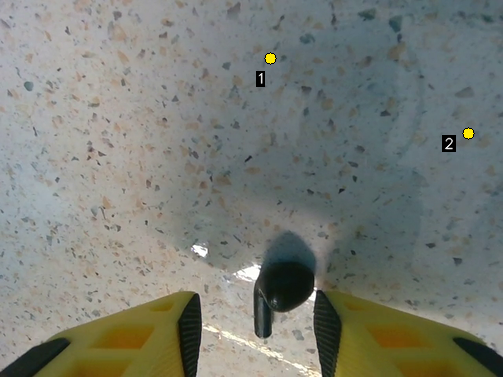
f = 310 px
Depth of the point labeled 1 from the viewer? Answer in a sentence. The point labeled 1 is at a depth of 7.9 centimeters.
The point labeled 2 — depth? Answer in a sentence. The point labeled 2 sits 7.4 centimeters from the camera.
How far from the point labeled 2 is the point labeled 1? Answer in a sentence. The estimated distance from the point labeled 2 to the point labeled 1 is 5.2 centimeters.
